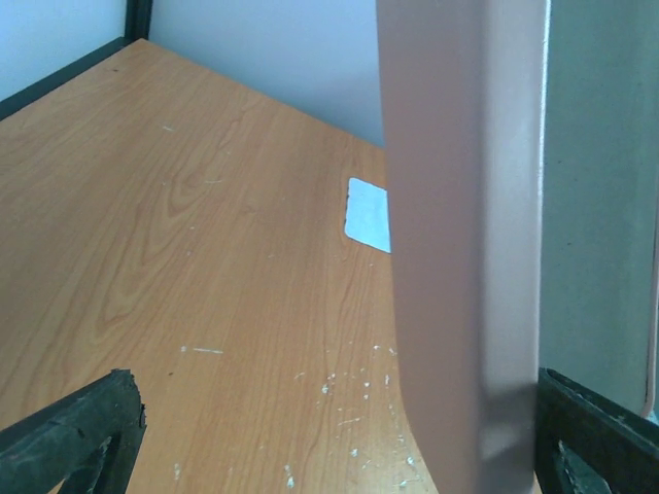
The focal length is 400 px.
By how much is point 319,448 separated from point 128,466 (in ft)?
0.83

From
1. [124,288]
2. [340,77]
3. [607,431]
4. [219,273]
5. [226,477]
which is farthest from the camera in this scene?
[340,77]

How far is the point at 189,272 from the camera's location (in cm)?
37.7

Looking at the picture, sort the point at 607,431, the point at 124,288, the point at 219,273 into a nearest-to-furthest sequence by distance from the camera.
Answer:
the point at 607,431 < the point at 124,288 < the point at 219,273

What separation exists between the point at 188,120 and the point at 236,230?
7.96 inches

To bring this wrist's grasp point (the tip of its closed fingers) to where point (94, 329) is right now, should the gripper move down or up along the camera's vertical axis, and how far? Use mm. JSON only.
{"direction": "down", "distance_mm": 27}

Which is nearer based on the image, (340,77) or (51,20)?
(51,20)

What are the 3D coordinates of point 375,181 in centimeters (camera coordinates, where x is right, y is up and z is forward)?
(7.7, 10.5, 63.4)

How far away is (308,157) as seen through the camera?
60.2cm

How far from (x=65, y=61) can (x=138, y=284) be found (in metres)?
0.39

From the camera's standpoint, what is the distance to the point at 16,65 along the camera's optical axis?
1.478 feet

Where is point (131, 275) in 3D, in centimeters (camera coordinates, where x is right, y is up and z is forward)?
(-17.0, -2.3, 34.9)

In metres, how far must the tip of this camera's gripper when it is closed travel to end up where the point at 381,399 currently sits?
0.30

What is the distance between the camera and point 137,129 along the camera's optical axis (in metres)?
0.48

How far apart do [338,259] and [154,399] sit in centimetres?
25.0

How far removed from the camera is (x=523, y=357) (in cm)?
8.3

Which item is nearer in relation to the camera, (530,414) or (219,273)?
(530,414)

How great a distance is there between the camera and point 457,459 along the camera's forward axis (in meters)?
0.09

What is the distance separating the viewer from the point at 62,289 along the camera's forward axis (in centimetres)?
31.6

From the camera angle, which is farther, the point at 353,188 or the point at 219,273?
the point at 353,188

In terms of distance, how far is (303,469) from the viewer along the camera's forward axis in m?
0.30

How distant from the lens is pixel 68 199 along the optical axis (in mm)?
376

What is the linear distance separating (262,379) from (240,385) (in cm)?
1.9

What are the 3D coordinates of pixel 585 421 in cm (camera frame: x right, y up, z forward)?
(4.6, -3.1, 7.1)

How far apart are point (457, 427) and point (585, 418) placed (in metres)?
0.03

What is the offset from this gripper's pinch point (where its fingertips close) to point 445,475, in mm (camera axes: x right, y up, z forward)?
(28, -22, 5)

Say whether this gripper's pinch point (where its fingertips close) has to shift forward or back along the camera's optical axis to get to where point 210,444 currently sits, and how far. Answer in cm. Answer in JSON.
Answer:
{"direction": "forward", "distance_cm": 18.9}
